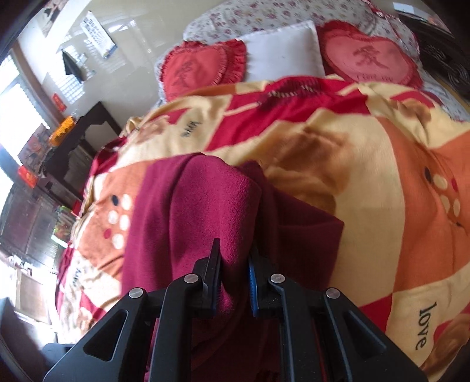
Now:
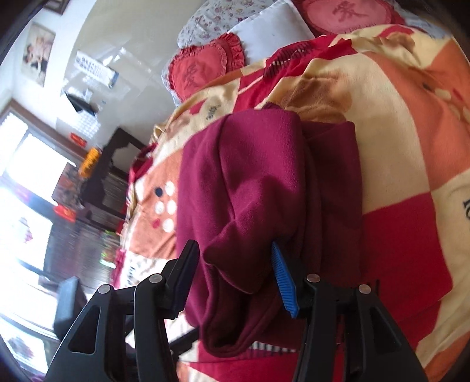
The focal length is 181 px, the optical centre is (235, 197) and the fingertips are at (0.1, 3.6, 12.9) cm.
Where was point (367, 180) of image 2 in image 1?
[335, 281]
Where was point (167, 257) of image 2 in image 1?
[113, 275]
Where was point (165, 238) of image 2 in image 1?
[113, 255]
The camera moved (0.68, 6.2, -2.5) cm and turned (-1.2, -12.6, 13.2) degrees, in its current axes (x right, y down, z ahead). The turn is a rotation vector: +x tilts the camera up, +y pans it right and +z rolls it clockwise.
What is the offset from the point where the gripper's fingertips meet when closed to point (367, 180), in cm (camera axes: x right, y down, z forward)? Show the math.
Match in image 1: (335, 281)
Lens distortion: too large to triangulate
Depth ≈ 13.2 cm
Right of the camera ≈ 12.0 cm
Down from the camera ≈ -1.6 cm
From the fingertips = (right, down, depth) - fingertips = (12.0, -1.6, 13.2) - (0.1, 3.6, 12.9) = (11.9, -5.2, 0.3) cm
Between the fingers? no
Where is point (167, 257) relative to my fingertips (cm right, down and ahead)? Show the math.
Match in image 1: (113, 275)
Lens distortion: too large to triangulate
Depth ≈ 32.4 cm
Right of the camera ≈ -13.2 cm
Down from the camera ≈ 11.8 cm
From the fingertips = (right, down, depth) - fingertips = (-13.2, 11.8, 32.4) - (0.1, 3.6, 12.9) = (-13.3, 8.2, 19.5) cm
Between the fingers? no
